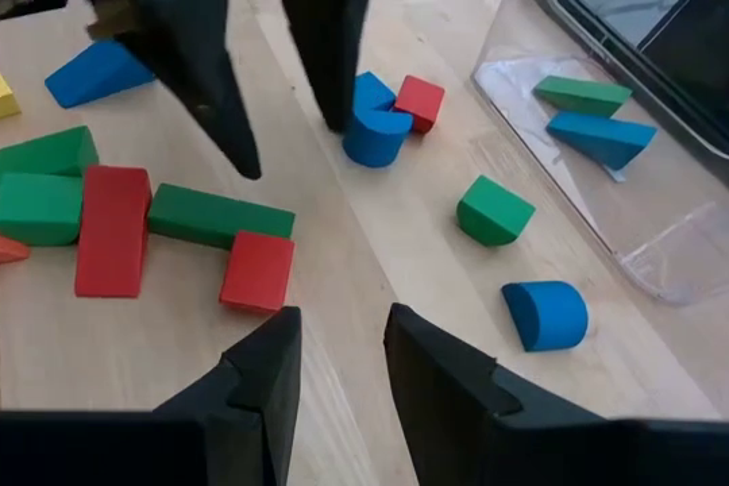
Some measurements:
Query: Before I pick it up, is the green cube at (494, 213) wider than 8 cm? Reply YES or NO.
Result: NO.
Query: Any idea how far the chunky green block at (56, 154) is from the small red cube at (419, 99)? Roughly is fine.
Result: approx 22 cm
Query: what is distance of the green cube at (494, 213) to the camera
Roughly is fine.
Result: 25 cm from the camera.
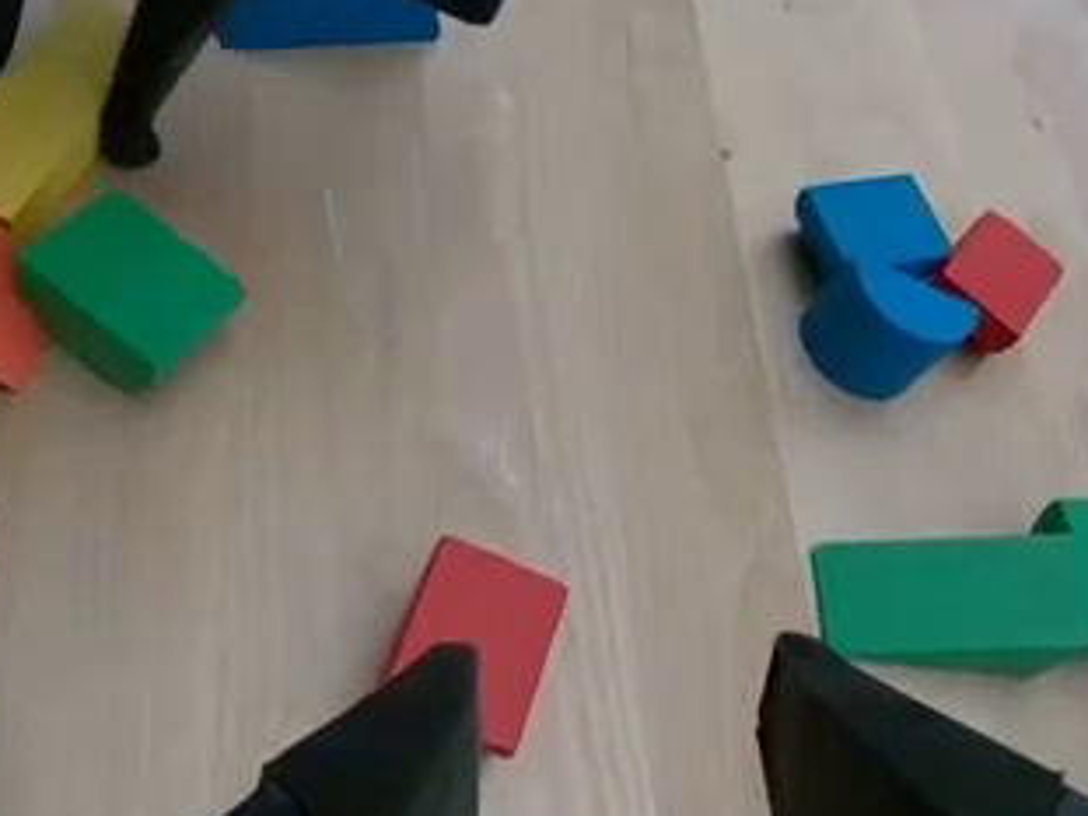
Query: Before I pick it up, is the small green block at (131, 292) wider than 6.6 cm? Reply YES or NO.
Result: NO.
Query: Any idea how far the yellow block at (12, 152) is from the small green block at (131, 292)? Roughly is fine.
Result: approx 5 cm
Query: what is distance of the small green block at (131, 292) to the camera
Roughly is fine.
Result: 24 cm from the camera.
